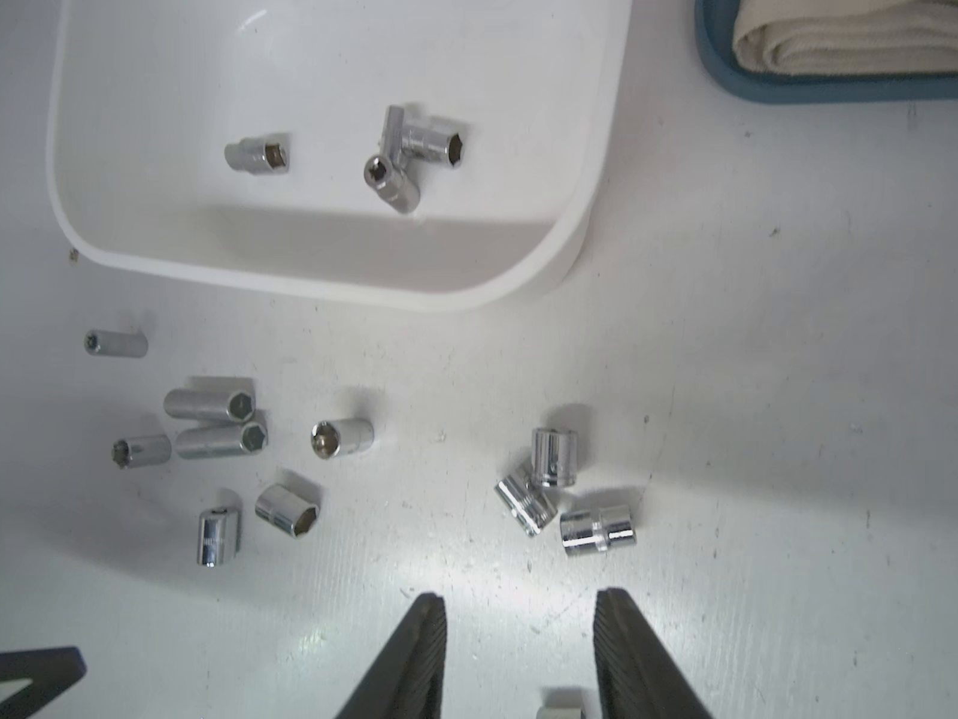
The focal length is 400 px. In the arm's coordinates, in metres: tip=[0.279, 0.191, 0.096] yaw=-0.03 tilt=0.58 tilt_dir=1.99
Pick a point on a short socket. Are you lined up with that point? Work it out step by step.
Short socket: at (555, 443)
Spot straight below the gripper: (543, 514)
Error right in the image ≈ 0.004 m
Error up in the image ≈ 0.028 m
Image right, in the arm's axes = (cos(yaw), sin(yaw)) = (cos(-0.03), sin(-0.03)) = (1.000, -0.030)
Image up, in the arm's axes = (-sin(yaw), cos(yaw)) = (0.030, 1.000)
Move = error right × image right + error up × image up = 0.004 × (1.000, -0.030) + 0.028 × (0.030, 1.000) = (0.005, 0.028) m
Goal = tip + move = (0.279, 0.191) + (0.005, 0.028) = (0.284, 0.219) m
Distance to move = √(0.005² + 0.028²) = 0.028 m
Lined up (within 0.02 m)? 0.028 ≥ 0.02, so no
